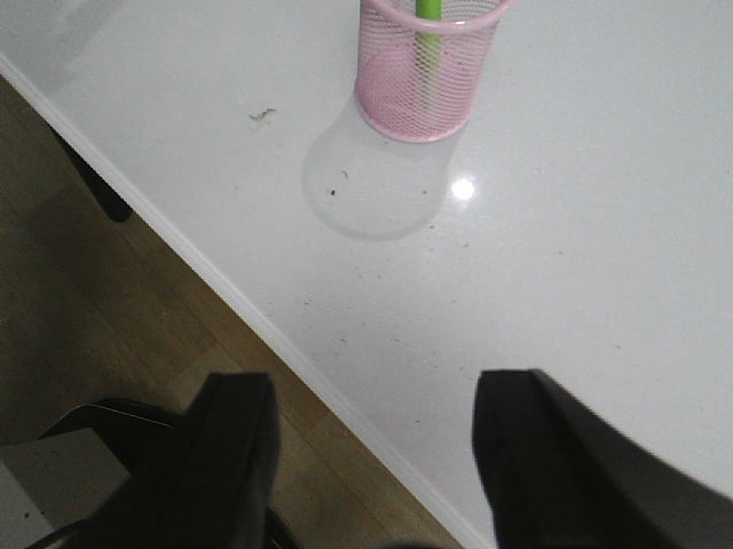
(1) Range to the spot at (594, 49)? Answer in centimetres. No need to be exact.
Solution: 41 centimetres.
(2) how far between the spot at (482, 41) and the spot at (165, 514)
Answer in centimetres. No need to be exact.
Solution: 29 centimetres.
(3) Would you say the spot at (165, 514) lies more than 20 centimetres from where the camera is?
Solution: No.
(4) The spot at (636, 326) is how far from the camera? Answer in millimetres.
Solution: 327 millimetres.
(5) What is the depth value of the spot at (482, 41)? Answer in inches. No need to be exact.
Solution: 12 inches.
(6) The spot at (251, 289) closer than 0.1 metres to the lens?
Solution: No.
